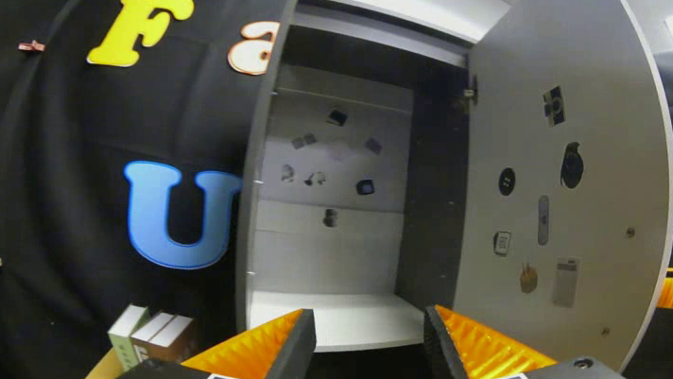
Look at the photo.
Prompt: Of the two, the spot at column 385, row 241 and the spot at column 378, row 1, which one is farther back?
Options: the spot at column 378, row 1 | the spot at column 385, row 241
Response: the spot at column 378, row 1

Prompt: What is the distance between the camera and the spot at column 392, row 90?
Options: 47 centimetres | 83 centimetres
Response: 83 centimetres

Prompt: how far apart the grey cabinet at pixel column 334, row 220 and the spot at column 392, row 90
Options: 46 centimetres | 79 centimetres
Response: 46 centimetres

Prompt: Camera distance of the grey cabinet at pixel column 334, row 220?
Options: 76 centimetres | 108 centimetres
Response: 76 centimetres

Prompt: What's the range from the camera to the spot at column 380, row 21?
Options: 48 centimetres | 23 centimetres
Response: 48 centimetres

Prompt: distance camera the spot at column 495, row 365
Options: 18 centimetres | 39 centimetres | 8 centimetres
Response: 8 centimetres

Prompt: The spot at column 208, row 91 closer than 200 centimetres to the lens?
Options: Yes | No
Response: Yes

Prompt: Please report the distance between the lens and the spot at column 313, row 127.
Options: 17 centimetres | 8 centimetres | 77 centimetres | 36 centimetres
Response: 77 centimetres

